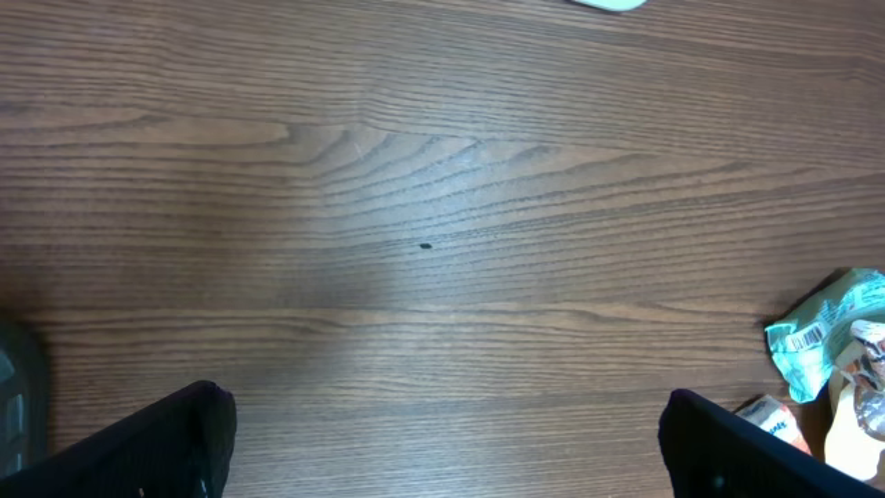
1. how far till the fingertips are even with the teal packet seen at (809, 336)
Options: 141 mm | 236 mm | 51 mm | 85 mm
236 mm
2. The teal packet seen at (809, 336) left of the gripper?
Options: No | Yes
No
